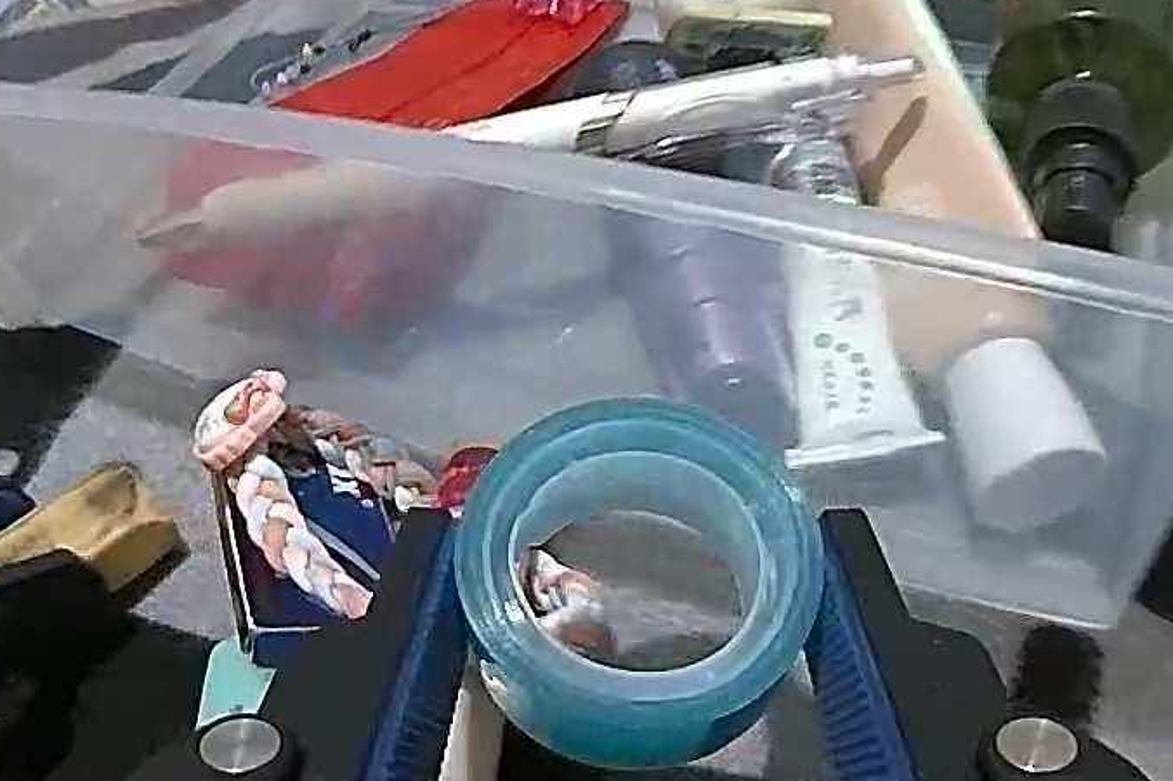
> Suppose one were moved onto the camera's line of sight to the other, both keeping their distances. Which of the tape roll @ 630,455 or the green bottle @ 1083,94 would do the blocking?
the tape roll
> Making a collage where they overlap and the real depth order is kept, which of the tape roll or the green bottle @ 1083,94 goes in front?
the tape roll
> From this camera angle, which side of the tape roll should you avoid searching to find the green bottle @ 1083,94: right or left?
left
> Does the green bottle @ 1083,94 sit sideways between the tape roll and the image's right edge?
yes
